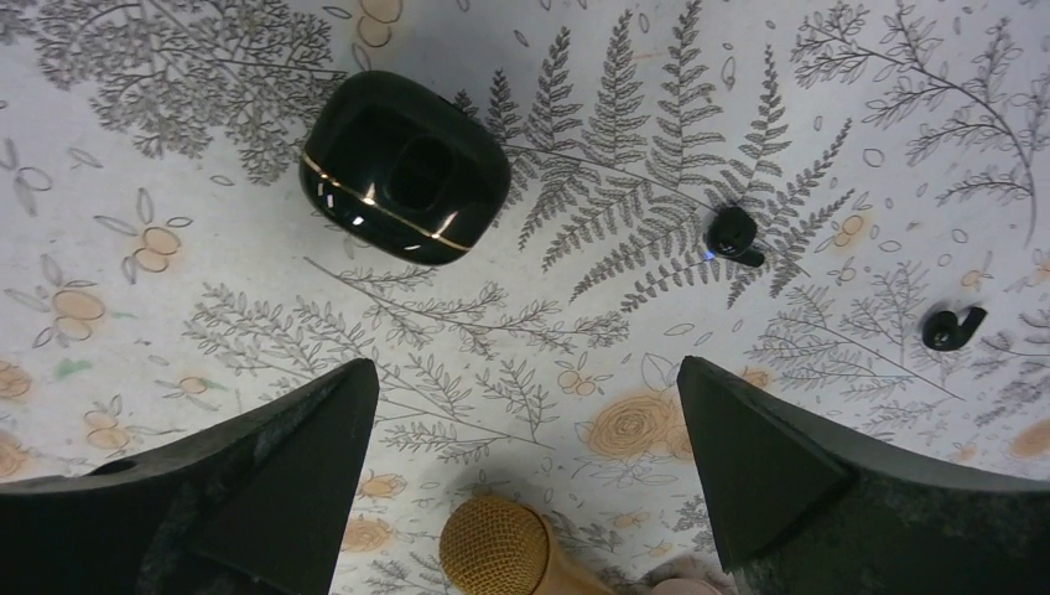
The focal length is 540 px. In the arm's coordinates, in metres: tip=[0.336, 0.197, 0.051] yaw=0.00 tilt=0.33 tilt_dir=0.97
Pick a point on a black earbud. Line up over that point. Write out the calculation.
Black earbud: pixel (946, 335)
Going straight down, the gripper lands at: (501, 278)
Offset right in the image ≈ 0.197 m
Offset up in the image ≈ -0.048 m
Image right, in the arm's axes = (cos(yaw), sin(yaw)) = (cos(0.00), sin(0.00)) = (1.000, 0.000)
Image up, in the arm's axes = (-sin(yaw), cos(yaw)) = (0.000, 1.000)
Move = offset right × image right + offset up × image up = 0.197 × (1.000, 0.000) + (-0.048) × (0.000, 1.000) = (0.197, -0.048) m
Target = tip + move = (0.336, 0.197) + (0.197, -0.048) = (0.533, 0.149) m
Distance to move = √(0.197² + (-0.048)²) = 0.203 m
Lined up before moving (within 0.02 m)? 0.203 ≥ 0.02, so no
